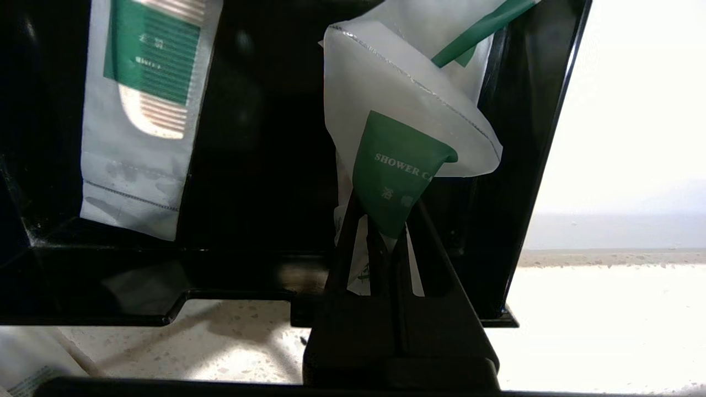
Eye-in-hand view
A straight line from the comb sachet at (144, 111) to pixel (607, 315) would be 250 millimeters long.
In this image, the depth of the translucent shower-cap sachet at (408, 105) is roughly 95 millimeters.
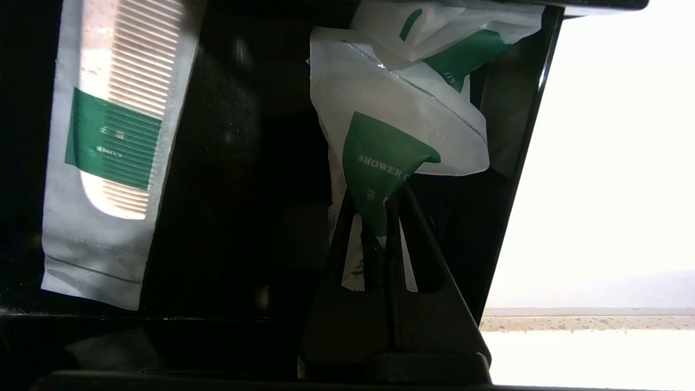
A straight line from the comb sachet at (116, 135) to pixel (524, 346) would be 213 millimeters long.
In this image, the depth of the comb sachet at (116, 135) is roughly 122 millimeters.
